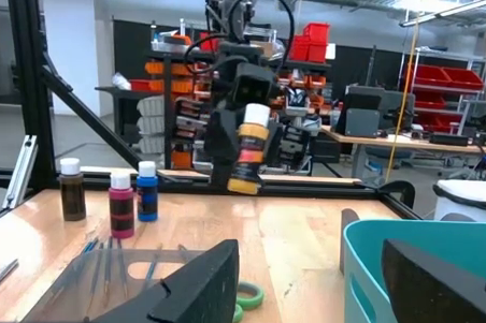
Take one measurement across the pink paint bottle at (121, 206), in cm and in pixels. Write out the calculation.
Real size ≈ 9.7 cm
Edge pixels: (120, 172), (123, 237)
Size in pixels = √((123 − 120)² + (237 − 172)²) = 65 px
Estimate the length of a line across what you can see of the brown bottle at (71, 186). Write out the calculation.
Real size ≈ 10.3 cm
Edge pixels: (69, 157), (75, 220)
Size in pixels = √((75 − 69)² + (220 − 157)²) = 63 px
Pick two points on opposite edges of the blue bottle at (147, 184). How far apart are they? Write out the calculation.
Real size ≈ 10.1 cm
Edge pixels: (147, 161), (147, 221)
Size in pixels = 221 − 161 = 60 px
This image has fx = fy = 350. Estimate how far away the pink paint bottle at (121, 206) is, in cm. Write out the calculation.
Distance = focal length × real size / size in pixels = 350 × 9.7 / 65 = 52.2 cm
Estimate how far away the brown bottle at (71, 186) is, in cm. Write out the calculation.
Distance = focal length × real size / size in pixels = 350 × 10.3 / 63 = 57.2 cm
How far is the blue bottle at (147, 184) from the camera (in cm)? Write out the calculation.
Distance = focal length × real size / size in pixels = 350 × 10.1 / 60 = 58.9 cm
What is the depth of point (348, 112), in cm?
234.7
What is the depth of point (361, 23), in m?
5.112
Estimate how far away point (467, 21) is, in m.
5.096
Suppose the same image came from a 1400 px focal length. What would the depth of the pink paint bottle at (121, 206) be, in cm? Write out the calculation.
Distance = focal length × real size / size in pixels = 1400 × 9.7 / 65 = 208.9 cm
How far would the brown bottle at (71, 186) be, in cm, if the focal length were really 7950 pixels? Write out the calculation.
Distance = focal length × real size / size in pixels = 7950 × 10.3 / 63 = 1299.8 cm
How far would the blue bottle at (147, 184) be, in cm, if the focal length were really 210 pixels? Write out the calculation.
Distance = focal length × real size / size in pixels = 210 × 10.1 / 60 = 35.4 cm
